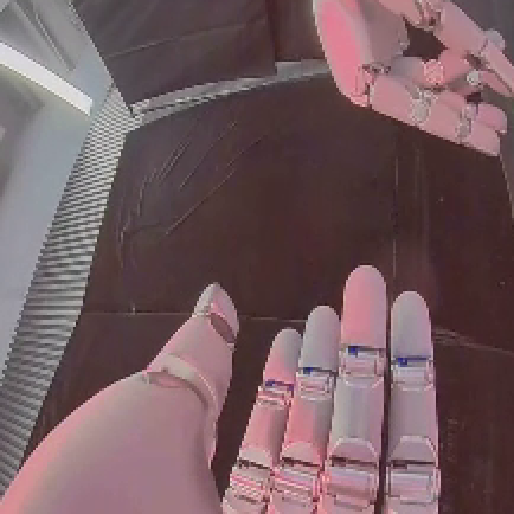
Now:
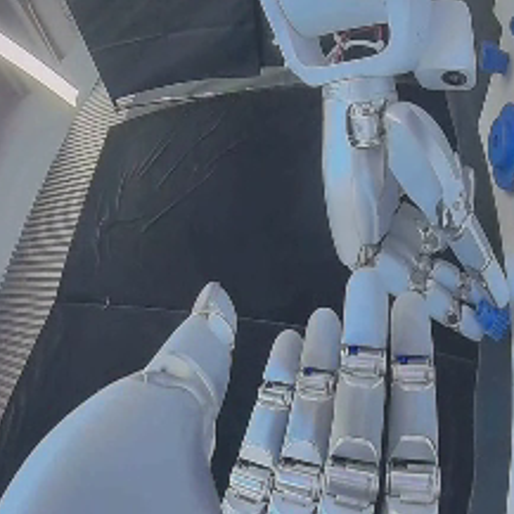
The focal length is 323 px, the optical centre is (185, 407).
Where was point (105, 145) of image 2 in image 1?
[123, 152]
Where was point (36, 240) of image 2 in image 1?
[59, 251]
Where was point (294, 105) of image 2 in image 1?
[313, 98]
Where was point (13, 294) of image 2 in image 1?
[38, 306]
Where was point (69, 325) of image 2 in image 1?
[97, 335]
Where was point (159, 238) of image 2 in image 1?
[184, 242]
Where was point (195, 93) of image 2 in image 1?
[211, 93]
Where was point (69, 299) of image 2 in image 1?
[95, 308]
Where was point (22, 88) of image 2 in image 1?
[36, 101]
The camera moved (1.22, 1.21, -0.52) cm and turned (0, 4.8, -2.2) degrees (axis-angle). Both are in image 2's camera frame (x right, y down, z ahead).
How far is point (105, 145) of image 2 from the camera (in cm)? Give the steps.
Match in image 1: (123, 152)
Lens distortion: too large to triangulate
Depth ~ 116.4 cm
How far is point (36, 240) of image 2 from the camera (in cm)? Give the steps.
Match in image 1: (59, 251)
Lens distortion: too large to triangulate
Depth ~ 127.1 cm
